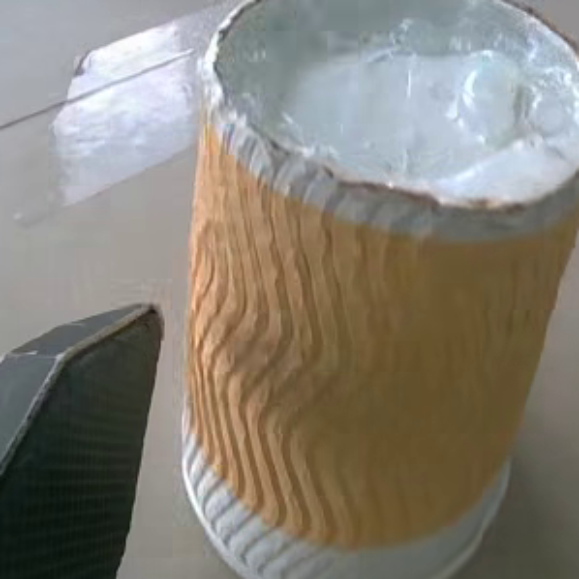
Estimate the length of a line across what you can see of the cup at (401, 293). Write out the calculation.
Actual size ~ 5.2 cm
Opposite edges: (191, 279), (554, 304)
Apparent size = sqrt((554 - 191)**2 + (304 - 279)**2) = 364 px
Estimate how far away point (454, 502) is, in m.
0.124
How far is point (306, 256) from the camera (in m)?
0.093
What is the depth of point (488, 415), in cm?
11.4
